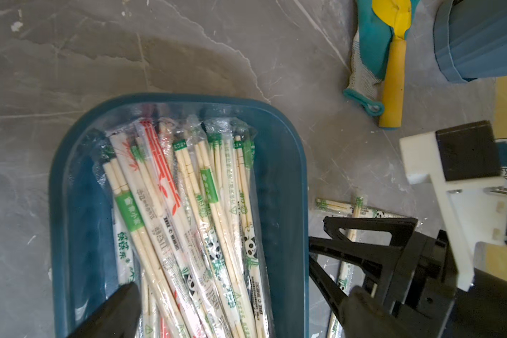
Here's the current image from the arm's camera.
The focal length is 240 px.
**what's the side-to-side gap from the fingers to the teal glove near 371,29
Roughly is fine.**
That's 16 cm right.

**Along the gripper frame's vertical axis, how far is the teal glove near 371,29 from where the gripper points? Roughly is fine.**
You'd move 9 cm up.

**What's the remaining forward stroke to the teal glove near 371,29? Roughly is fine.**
I'd say 26 cm.

